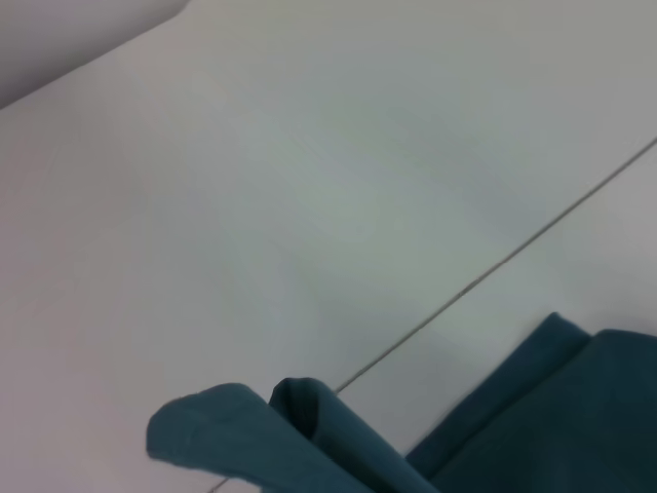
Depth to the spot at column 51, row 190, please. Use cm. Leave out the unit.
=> 66.4
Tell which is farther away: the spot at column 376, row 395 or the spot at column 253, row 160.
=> spot at column 253, row 160
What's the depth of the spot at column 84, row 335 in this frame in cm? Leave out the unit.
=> 53.9
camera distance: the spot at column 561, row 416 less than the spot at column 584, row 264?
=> yes
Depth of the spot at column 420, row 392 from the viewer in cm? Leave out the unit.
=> 45.7
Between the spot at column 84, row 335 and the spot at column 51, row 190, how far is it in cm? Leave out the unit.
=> 20.2
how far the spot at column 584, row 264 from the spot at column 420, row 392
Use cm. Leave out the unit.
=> 17.2
